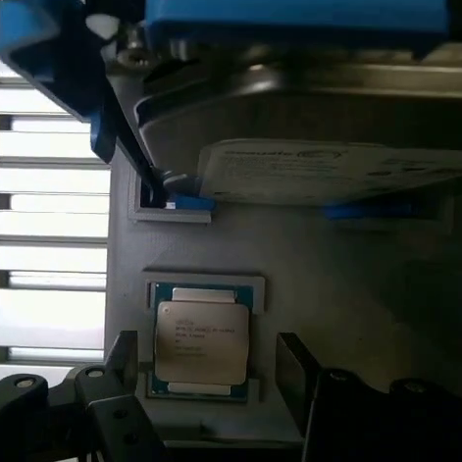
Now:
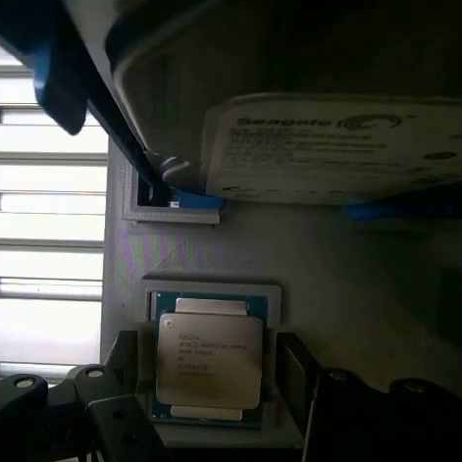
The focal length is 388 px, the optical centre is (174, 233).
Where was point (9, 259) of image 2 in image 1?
[20, 254]
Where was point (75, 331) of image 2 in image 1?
[81, 318]
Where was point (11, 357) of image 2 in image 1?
[23, 342]
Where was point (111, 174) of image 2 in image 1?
[114, 177]
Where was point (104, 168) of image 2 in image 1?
[107, 171]
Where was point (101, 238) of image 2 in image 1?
[105, 235]
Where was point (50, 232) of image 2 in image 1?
[58, 230]
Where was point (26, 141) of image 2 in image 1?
[36, 147]
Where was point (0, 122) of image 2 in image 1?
[11, 129]
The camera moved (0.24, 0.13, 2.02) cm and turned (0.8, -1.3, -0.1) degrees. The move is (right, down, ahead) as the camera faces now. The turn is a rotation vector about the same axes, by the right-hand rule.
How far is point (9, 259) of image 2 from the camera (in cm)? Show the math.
In image 1: (20, 254)
Lens distortion: small
Without the rotation = (20, 254) rotated by (-0.8, 1.3, 0.1) degrees = (30, 259)
Disparity in x = 30 − 9 = 21 px
Pixels from centre = 30 − 174 = -144 px
Depth = (focal length × move right − pixels from centre × move ahead) / disparity = (388 × 0.24 − (-144) × 2.02) / 21 = (93.12 − (-290.88)) / 21 = 384 / 21 = 18.3 cm
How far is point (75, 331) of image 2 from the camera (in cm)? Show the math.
In image 1: (81, 318)
Lens distortion: small
Without the rotation = (81, 318) rotated by (-0.8, 1.3, 0.1) degrees = (90, 323)
Disparity in x = 90 − 75 = 15 px
Pixels from centre = 90 − 174 = -84 px
Depth = (focal length × move right − pixels from centre × move ahead) / disparity = (388 × 0.24 − (-84) × 2.02) / 15 = (93.12 − (-169.68)) / 15 = 262.8 / 15 = 17.5 cm
